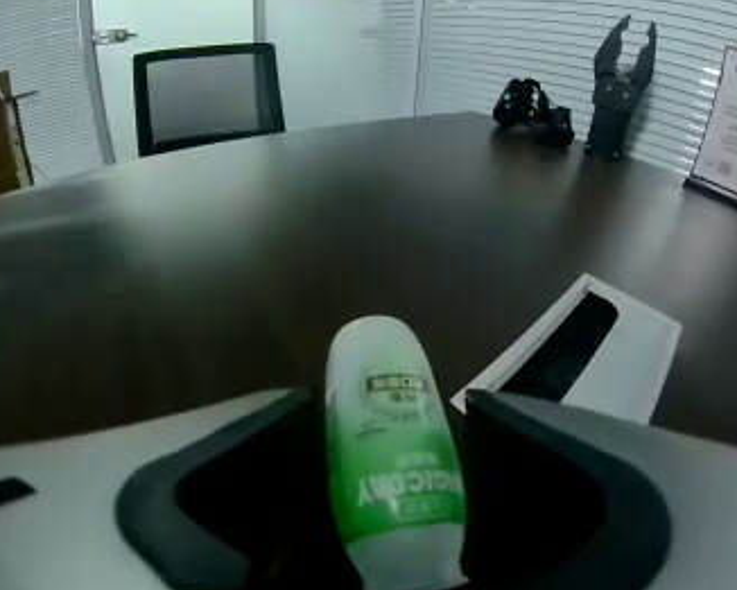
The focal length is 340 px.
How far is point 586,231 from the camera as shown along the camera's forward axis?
28.4cm

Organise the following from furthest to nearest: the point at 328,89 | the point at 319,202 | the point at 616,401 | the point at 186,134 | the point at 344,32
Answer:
the point at 328,89
the point at 344,32
the point at 186,134
the point at 319,202
the point at 616,401

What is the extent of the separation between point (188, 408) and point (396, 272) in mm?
149

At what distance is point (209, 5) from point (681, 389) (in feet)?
7.283

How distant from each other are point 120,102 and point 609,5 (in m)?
2.116

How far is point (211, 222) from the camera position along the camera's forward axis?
0.279 meters

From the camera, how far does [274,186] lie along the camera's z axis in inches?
13.49

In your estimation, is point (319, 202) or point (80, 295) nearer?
point (80, 295)

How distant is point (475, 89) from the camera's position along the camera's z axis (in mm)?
726

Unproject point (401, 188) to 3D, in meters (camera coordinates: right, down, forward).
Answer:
(0.035, -0.112, 0.348)

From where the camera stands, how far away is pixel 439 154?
44.7 centimetres

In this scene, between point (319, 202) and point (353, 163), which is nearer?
point (319, 202)

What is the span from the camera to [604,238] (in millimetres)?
275

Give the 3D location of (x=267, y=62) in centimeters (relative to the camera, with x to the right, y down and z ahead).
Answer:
(-32.6, -71.2, 88.4)

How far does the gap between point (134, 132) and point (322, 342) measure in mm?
2075

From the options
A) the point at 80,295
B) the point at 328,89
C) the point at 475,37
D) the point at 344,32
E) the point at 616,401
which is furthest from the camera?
the point at 328,89

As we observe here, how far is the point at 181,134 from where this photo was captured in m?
0.875

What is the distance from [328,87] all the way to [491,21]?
80.6 centimetres

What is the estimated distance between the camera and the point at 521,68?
61.1cm

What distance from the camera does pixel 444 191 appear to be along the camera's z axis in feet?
1.132

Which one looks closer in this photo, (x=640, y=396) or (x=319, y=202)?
(x=640, y=396)

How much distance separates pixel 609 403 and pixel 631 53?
581 millimetres

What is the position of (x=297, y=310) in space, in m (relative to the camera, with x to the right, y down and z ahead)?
(-0.042, 0.010, 0.203)
